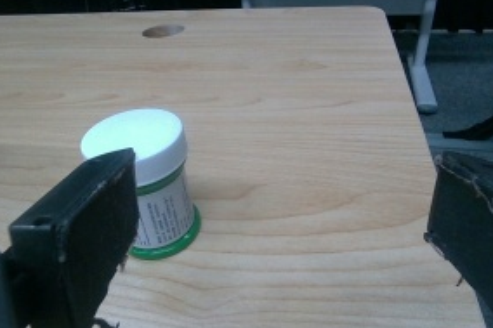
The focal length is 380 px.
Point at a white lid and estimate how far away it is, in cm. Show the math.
Position in the image: (144, 129)
Edge pixels: (80, 147), (186, 147)
Size in pixels = 186 - 80 = 106 px
Actual size ≈ 4.1 cm
Depth = focal length × actual size / size in pixels = 380 × 4.1 / 106 = 14.7 cm
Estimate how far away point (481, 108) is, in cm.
140.0
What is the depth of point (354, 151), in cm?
22.0
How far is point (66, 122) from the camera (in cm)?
27.6
